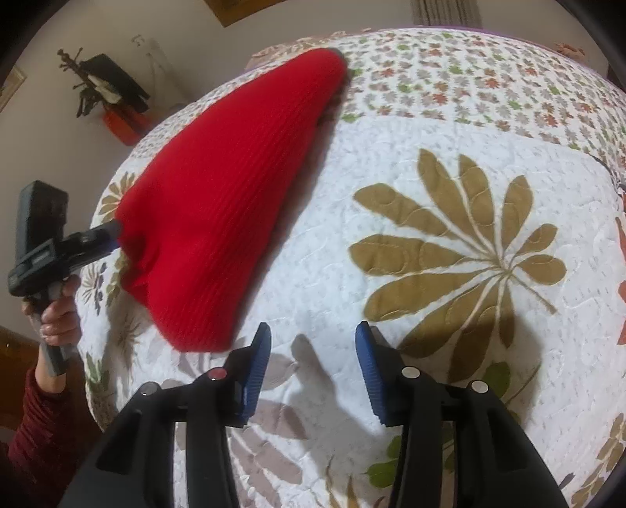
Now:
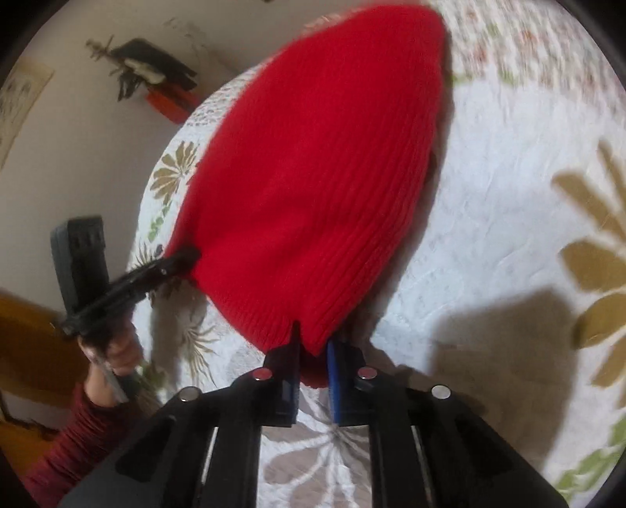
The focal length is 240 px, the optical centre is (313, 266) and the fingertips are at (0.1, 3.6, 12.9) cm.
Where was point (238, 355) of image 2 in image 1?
[153, 342]
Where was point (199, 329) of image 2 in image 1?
[131, 327]
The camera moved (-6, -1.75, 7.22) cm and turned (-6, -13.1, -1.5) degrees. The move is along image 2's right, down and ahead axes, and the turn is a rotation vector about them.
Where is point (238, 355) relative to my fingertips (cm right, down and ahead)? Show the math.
Same point in image 1: (153, 342)
Lens distortion: too large to triangulate
Estimated depth ≈ 17.1 cm
Right of the camera ≈ -5.9 cm
Down from the camera ≈ 7.0 cm
From the fingertips = (right, down, depth) − fingertips = (-5.9, 7.0, 17.1) − (0.1, 3.6, 12.9) = (-6.0, 3.4, 4.2) cm
Between the fingers? no
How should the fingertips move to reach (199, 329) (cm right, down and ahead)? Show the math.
Same point in image 1: (131, 327)
Lens distortion: too large to triangulate
Estimated depth ≈ 20.8 cm
Right of the camera ≈ -11.0 cm
Down from the camera ≈ 6.1 cm
From the fingertips = (right, down, depth) − fingertips = (-11.0, 6.1, 20.8) − (0.1, 3.6, 12.9) = (-11.1, 2.5, 7.9) cm
Between the fingers? no
